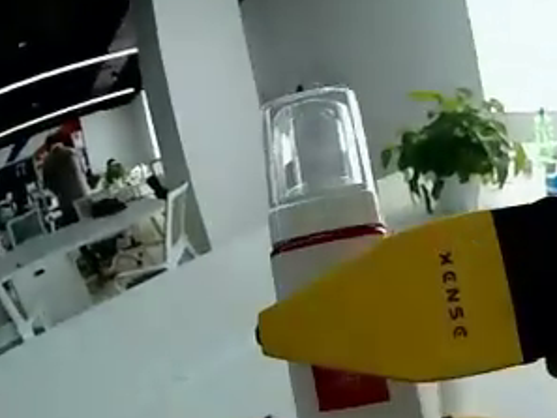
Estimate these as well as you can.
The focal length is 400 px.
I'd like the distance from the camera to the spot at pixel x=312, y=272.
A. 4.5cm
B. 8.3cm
B
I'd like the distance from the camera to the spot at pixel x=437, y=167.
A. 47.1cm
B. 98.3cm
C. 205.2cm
B
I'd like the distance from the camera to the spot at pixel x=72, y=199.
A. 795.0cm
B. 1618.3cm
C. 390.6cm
C
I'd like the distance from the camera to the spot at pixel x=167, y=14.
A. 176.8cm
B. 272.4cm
B
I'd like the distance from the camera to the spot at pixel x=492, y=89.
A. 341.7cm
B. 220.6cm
B
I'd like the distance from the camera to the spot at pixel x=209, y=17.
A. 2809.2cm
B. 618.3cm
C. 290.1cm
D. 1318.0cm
C
